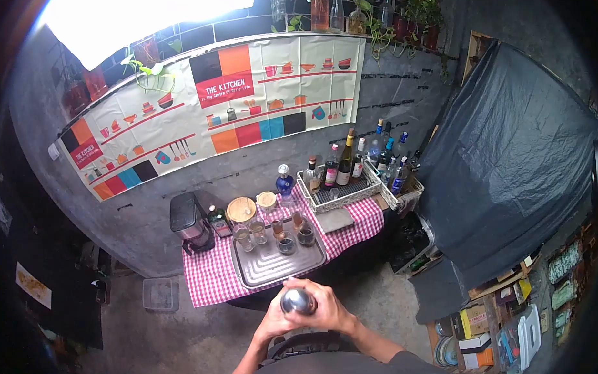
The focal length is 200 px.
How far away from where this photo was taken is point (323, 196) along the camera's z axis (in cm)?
106.3

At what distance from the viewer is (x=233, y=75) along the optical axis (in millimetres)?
617

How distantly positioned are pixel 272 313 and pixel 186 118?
72.3cm

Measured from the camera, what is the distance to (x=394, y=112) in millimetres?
1046

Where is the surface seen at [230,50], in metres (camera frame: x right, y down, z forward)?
(-0.237, -0.467, 0.538)

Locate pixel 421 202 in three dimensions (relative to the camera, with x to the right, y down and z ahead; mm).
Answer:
(814, 107, 1141)

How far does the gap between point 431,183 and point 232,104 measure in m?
1.155

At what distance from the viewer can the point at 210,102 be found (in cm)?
64.8

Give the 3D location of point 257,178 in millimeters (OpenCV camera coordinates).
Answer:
(-215, -44, 1027)

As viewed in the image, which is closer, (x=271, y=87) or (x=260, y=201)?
(x=271, y=87)

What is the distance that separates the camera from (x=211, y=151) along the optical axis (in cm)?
81.1

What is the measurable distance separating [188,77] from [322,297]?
763 millimetres

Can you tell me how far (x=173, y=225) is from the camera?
749 mm

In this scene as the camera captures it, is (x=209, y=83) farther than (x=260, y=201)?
No

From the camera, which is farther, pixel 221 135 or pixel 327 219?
pixel 327 219

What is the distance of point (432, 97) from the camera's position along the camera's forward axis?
104.9 centimetres

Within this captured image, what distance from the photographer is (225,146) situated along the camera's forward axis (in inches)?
32.37

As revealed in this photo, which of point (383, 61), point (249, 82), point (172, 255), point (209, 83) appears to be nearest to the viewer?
point (209, 83)

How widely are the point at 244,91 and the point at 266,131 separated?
21.5 centimetres

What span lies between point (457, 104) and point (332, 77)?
2.405ft

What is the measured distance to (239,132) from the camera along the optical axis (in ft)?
2.639

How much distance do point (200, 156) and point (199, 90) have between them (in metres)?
0.306

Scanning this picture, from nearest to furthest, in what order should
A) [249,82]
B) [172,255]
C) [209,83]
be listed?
[209,83], [249,82], [172,255]
